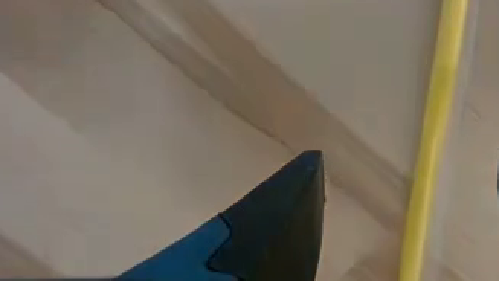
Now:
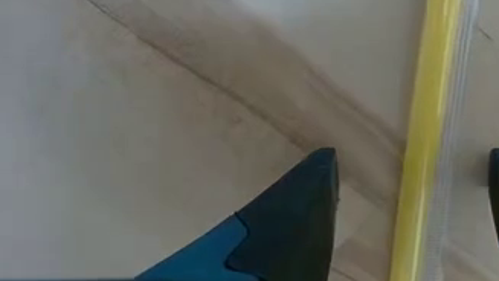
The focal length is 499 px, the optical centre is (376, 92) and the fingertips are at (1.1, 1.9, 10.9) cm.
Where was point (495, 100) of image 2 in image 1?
[480, 157]
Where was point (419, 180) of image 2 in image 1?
[423, 200]
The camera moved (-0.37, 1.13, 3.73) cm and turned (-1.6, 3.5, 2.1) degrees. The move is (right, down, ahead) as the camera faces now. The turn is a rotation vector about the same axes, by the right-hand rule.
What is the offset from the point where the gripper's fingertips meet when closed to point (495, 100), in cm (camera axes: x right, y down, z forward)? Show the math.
In image 1: (480, 157)
Lens distortion: small
Without the rotation = (480, 157) rotated by (1.6, -3.5, -2.1) degrees = (450, 139)
Parallax in x = 450 − 495 = -45 px
Pixels from centre = 450 − 376 = 74 px
Depth = (focal length × move right − pixels from centre × move ahead) / parallax = (499 × (-0.37) − 74 × 3.73) / (-45) = (-184.63 − 276.02) / (-45) = -460.65 / (-45) = 10.2 cm
Right of the camera = (x − centre x) × depth / focal length = (495 − 376) × 10.2 / 499 = 2.4 cm
Down from the camera = (y − centre y) × depth / focal length = (100 − 92) × 10.2 / 499 = 0.2 cm
From the fingertips = (right, down, depth) − fingertips = (2.4, 0.2, 10.2) − (1.1, 1.9, 10.9) = (1.3, -1.7, -0.7) cm
Would the fingertips close on that exact spot? no
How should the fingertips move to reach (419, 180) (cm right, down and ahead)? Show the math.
In image 1: (423, 200)
Lens distortion: small
Without the rotation = (423, 200) rotated by (1.6, -3.5, -2.1) degrees = (396, 184)
Parallax in x = 396 − 419 = -23 px
Pixels from centre = 396 − 376 = 20 px
Depth = (focal length × move right − pixels from centre × move ahead) / parallax = (499 × (-0.37) − 20 × 3.73) / (-23) = (-184.63 − 74.6) / (-23) = -259.23 / (-23) = 11.3 cm
Right of the camera = (x − centre x) × depth / focal length = (419 − 376) × 11.3 / 499 = 1.0 cm
Down from the camera = (y − centre y) × depth / focal length = (180 − 92) × 11.3 / 499 = 2.0 cm
From the fingertips = (right, down, depth) − fingertips = (1.0, 2.0, 11.3) − (1.1, 1.9, 10.9) = (-0.1, 0.1, 0.4) cm
Would the fingertips close on that exact spot? yes
